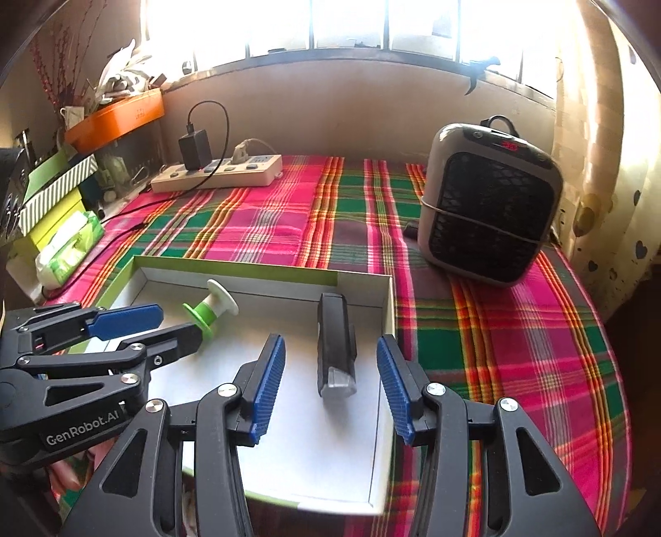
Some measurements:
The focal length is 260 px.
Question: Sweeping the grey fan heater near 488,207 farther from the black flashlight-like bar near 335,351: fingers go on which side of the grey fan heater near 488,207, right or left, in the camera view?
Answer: left

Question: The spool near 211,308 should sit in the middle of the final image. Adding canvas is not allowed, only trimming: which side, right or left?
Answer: right

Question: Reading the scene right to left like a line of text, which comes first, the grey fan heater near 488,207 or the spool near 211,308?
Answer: the grey fan heater

